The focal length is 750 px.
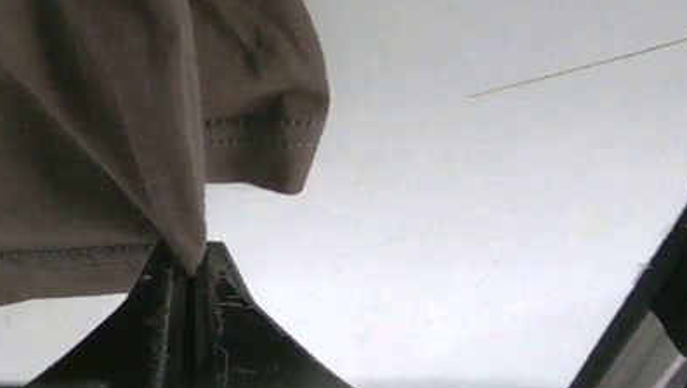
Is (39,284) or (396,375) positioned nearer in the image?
(39,284)

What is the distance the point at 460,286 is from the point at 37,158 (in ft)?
0.428

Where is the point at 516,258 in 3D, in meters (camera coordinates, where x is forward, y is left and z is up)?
(0.230, -0.048, -0.019)

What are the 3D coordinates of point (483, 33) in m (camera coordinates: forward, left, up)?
(0.175, -0.030, 0.036)

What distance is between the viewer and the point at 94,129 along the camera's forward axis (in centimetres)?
15.7

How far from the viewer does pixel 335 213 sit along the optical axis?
0.203 meters

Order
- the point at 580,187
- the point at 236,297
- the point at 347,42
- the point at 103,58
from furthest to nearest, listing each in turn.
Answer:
the point at 580,187 → the point at 347,42 → the point at 103,58 → the point at 236,297

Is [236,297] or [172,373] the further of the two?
[236,297]

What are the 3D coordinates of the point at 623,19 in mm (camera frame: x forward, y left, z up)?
(180, -62, 39)

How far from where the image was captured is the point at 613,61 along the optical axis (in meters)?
0.188

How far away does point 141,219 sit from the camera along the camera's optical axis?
0.577 ft

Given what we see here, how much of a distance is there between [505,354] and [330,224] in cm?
9.2

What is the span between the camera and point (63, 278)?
7.33 inches

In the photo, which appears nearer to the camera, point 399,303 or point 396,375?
point 399,303

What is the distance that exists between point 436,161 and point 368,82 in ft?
0.108

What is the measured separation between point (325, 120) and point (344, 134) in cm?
1.4

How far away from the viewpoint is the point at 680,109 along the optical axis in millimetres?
203

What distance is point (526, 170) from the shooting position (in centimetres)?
20.7

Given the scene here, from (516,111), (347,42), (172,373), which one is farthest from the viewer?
(516,111)

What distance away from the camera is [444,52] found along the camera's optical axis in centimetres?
17.6

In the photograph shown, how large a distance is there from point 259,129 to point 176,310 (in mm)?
76

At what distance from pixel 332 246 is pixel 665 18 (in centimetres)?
9.7

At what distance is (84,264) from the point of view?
185mm
